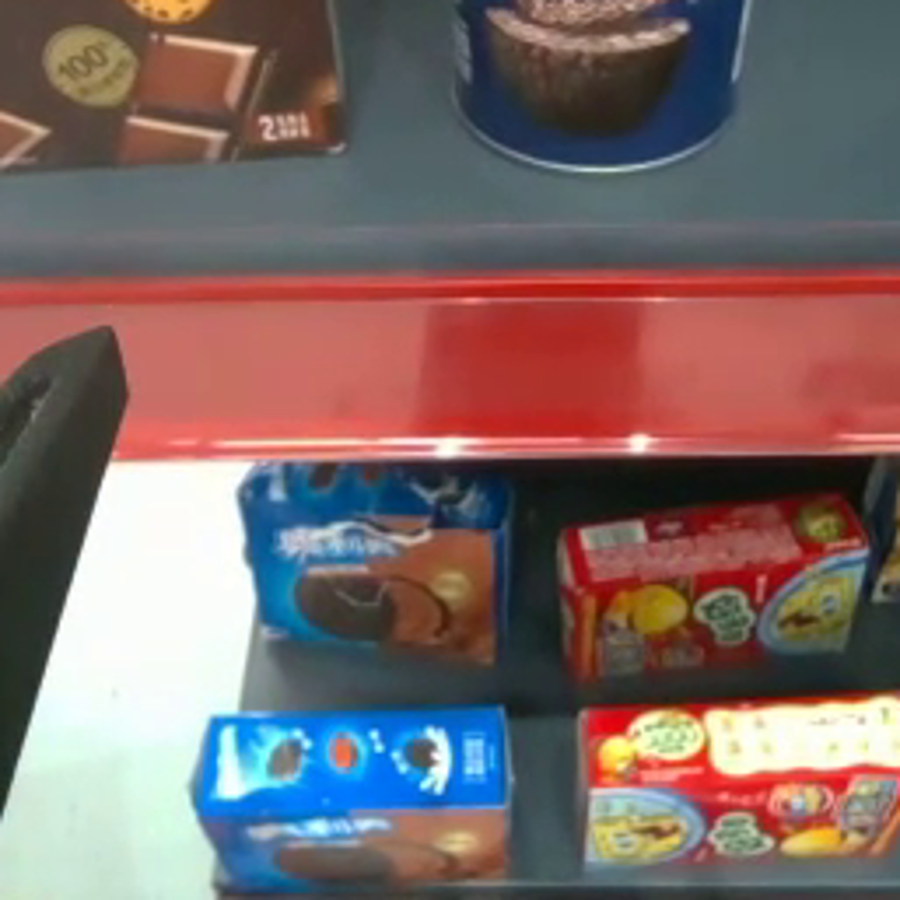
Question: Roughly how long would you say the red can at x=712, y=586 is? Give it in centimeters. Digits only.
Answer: 14.0

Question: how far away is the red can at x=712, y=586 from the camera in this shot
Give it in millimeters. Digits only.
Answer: 528

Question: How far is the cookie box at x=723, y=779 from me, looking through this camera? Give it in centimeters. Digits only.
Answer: 47.4

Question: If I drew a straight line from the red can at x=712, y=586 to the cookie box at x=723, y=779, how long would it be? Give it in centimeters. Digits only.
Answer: 9.2

